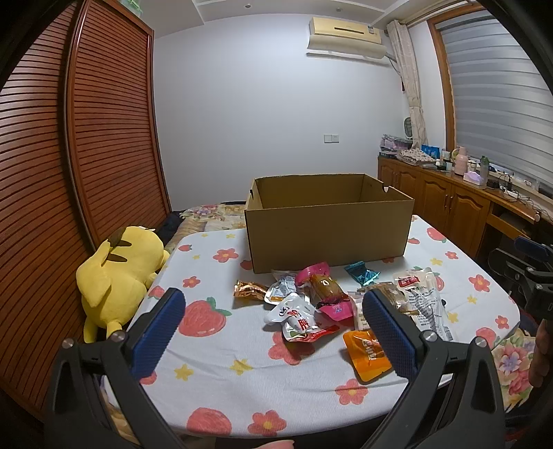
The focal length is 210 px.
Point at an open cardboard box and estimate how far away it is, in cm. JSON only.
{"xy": [328, 221], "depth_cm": 33.5}
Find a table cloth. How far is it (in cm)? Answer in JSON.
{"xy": [241, 380], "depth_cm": 19.2}
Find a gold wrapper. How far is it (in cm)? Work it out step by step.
Position in the image: (247, 289)
Edge pixels: (234, 289), (265, 293)
Size in pixels = √((265 − 234)² + (293 − 289)²) = 31 px
Physical size ≈ 4.8 cm
Depth = focal length × physical size ÷ size in pixels = 210 × 4.8 ÷ 31 = 32.5 cm
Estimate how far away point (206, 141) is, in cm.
199.5
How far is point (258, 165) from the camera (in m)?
2.160
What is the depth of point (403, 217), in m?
0.339
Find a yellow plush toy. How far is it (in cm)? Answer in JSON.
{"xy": [121, 280], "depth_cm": 51.2}
